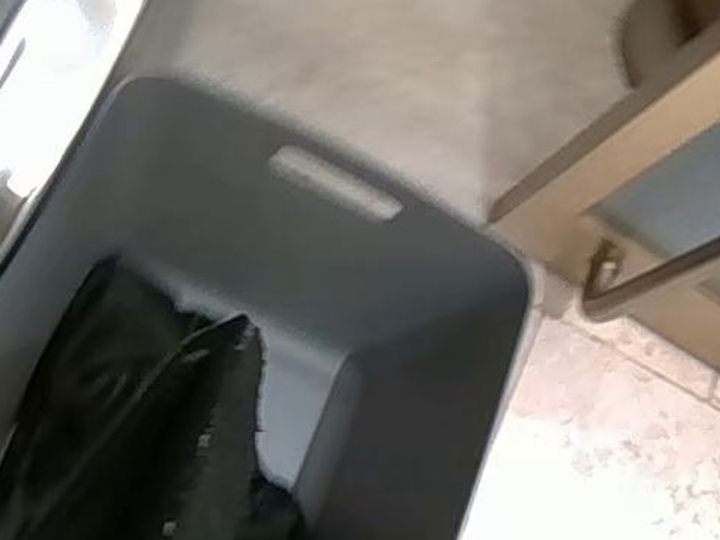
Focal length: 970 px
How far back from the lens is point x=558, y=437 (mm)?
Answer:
It's 903 millimetres away.
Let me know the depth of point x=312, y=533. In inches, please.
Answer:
That's 28.1 inches.
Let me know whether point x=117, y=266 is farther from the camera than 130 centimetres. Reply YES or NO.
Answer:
NO
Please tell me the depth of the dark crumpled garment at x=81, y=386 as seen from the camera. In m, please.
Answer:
Somewhere near 0.616 metres.
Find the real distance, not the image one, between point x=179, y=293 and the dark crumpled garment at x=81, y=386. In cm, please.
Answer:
My estimate is 15.5 centimetres.
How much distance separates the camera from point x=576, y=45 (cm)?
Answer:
104.4 centimetres or so.
